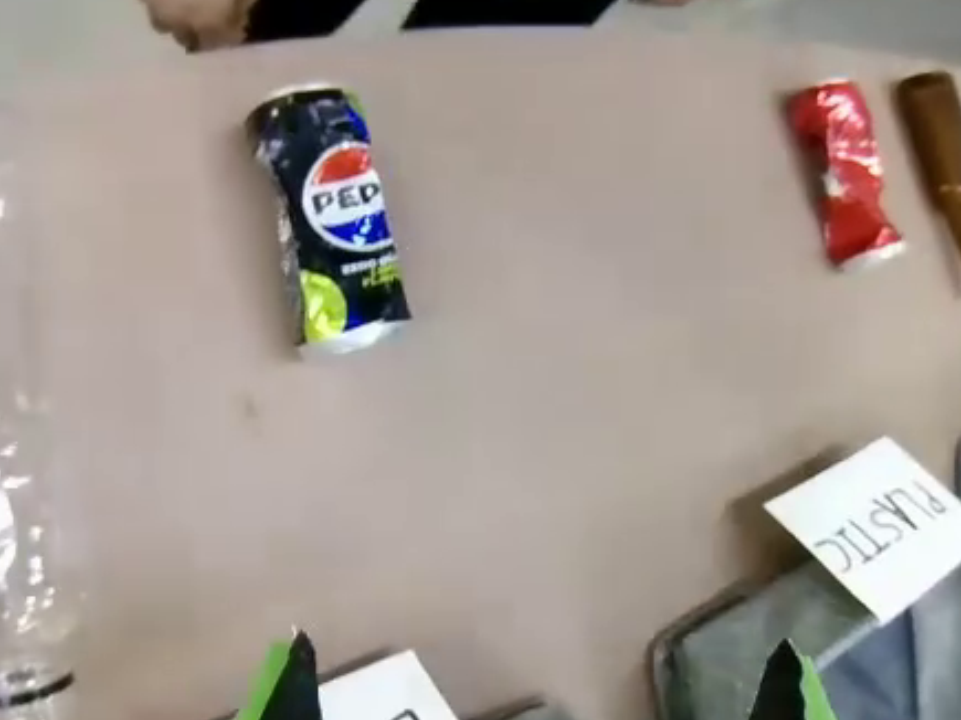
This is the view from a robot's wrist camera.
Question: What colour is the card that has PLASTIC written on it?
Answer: white

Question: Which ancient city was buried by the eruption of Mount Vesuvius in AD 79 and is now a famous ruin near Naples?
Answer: The city was Pompeii.

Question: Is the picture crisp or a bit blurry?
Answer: a bit blurry

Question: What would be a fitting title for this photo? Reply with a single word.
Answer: Recycling

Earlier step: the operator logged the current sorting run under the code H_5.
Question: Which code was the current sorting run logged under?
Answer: The sorting run was logged under the code H_5.

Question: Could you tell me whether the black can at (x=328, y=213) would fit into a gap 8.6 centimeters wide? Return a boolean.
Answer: True

